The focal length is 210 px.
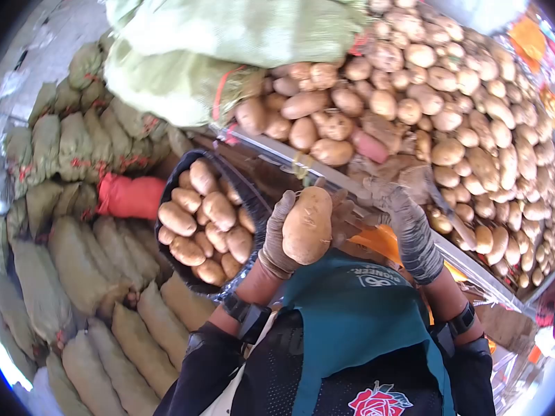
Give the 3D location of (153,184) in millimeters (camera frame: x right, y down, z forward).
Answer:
(-822, -157, 1237)

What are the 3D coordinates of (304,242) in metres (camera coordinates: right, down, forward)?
(0.035, 0.046, 0.278)

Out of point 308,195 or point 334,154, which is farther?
point 334,154

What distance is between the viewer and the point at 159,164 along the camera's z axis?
4.789ft

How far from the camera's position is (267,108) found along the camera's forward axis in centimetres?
45.2

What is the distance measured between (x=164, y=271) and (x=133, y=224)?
590 millimetres

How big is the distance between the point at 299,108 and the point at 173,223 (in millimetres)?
483

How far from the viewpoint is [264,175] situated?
1.073m

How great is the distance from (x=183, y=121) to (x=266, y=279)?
0.406 meters

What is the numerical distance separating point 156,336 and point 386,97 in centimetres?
141.4

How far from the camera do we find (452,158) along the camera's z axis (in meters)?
0.343

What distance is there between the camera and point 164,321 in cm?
96.4

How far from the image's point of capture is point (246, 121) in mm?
428

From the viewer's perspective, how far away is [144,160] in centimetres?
137.5

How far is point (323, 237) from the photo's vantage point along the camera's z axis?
0.930 ft

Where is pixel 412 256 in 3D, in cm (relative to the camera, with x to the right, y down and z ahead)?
(15.8, 5.6, 20.9)

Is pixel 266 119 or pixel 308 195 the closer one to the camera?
pixel 308 195

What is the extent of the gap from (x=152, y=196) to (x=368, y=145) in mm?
1249

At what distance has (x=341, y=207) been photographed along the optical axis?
332mm

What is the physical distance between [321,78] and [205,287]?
0.690 meters
